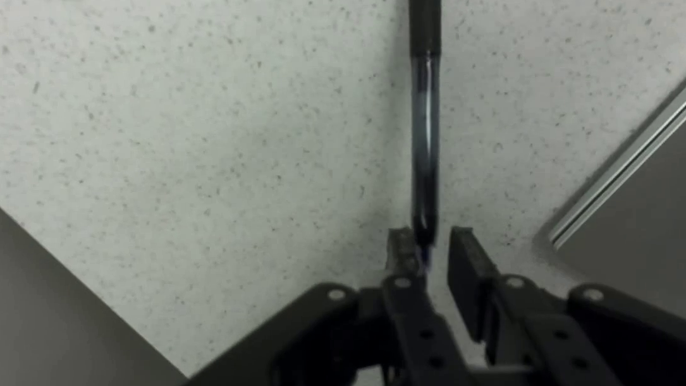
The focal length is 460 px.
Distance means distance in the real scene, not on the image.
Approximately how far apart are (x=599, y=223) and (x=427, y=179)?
0.103 m

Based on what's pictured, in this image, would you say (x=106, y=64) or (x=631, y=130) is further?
(x=631, y=130)

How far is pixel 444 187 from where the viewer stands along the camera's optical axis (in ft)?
0.730

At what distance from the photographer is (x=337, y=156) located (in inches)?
8.38

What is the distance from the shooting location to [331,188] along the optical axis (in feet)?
0.717

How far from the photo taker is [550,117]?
0.213 m

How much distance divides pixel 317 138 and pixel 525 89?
95mm

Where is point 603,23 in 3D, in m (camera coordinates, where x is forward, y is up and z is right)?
(0.199, 0.072, 0.111)

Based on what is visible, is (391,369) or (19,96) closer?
(391,369)

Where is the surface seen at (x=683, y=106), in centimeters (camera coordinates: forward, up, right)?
(20.7, 3.8, 15.1)

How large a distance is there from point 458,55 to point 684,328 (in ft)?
0.438

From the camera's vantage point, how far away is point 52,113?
0.195m

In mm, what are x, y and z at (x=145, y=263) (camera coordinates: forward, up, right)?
(223, -34, -95)

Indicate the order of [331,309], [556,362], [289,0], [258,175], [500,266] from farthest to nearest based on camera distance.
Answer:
[500,266] → [258,175] → [289,0] → [331,309] → [556,362]

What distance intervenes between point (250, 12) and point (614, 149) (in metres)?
0.177

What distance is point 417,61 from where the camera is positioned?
17.7 centimetres

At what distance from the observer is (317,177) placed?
216 mm

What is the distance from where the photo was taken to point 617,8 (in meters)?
0.197

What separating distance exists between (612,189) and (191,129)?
0.634 feet

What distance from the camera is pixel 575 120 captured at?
0.214 metres

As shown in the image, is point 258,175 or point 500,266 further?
point 500,266

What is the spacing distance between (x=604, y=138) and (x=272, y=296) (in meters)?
0.178

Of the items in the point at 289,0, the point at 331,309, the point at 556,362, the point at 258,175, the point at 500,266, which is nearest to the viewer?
the point at 556,362
